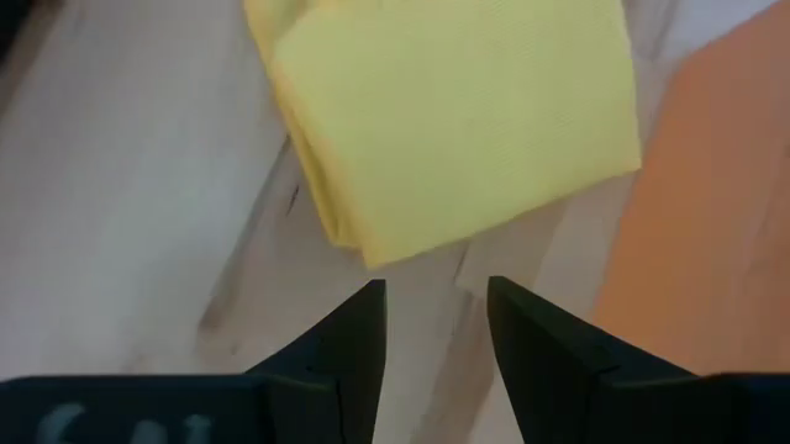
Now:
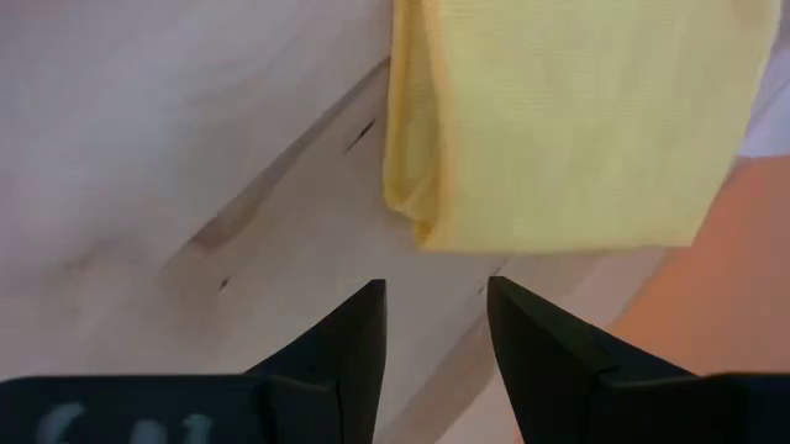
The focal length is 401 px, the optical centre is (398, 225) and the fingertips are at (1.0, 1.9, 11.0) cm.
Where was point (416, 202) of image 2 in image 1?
[348, 234]
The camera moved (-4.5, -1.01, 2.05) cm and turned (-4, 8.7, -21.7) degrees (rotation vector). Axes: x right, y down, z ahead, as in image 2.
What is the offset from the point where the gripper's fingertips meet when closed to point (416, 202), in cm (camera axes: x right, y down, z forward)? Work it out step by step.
Same point in image 1: (348, 234)
Lens distortion: small
Corrected for the turn = (348, 234) rotated by (4, -8.7, 21.7) degrees = (291, 175)
Shift in x = 291 - 416 = -125 px
Pixels from centre = 291 - 398 = -107 px
Depth = (focal length * move right - pixels from centre * move ahead) / shift = (401 * (-4.5) - (-107) * 2.05) / (-125) = (-1804.5 - (-219.35)) / (-125) = -1585.15 / (-125) = 12.7 cm
Right of the camera = (x - centre x) * depth / focal length = (416 - 398) * 12.7 / 401 = 0.6 cm
Down from the camera = (y - centre y) * depth / focal length = (202 - 225) * 12.7 / 401 = -0.7 cm
Offset = (right, down, depth) - fingertips = (0.6, -0.7, 12.7) - (1.0, 1.9, 11.0) = (-0.4, -2.6, 1.7) cm
Between the fingers? no
